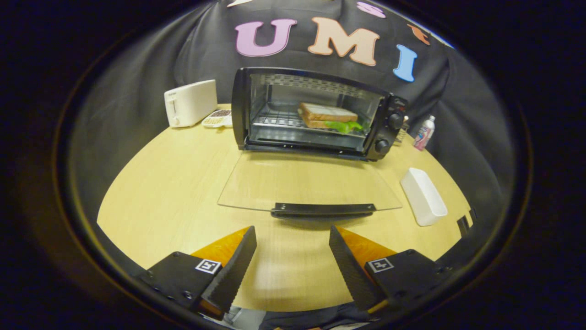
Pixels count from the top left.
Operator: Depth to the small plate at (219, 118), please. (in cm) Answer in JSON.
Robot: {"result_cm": 41.0}
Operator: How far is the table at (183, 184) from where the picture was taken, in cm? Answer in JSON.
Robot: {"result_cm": 22.3}
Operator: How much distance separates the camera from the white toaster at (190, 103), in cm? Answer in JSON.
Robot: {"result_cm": 34.0}
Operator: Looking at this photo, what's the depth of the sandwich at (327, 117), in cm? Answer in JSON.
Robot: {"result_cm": 28.5}
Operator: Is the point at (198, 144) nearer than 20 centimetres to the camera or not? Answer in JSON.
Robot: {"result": false}
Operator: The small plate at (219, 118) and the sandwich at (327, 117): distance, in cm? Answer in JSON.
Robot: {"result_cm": 34.4}
